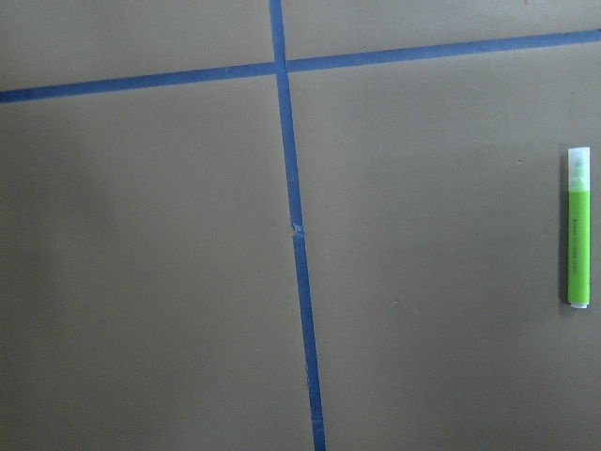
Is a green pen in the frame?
Yes.
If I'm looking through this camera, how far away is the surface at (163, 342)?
14.7in.
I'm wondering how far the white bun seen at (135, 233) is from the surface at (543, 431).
Not in this picture.
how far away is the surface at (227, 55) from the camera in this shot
14.2in.
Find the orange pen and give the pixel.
Orange pen not visible.
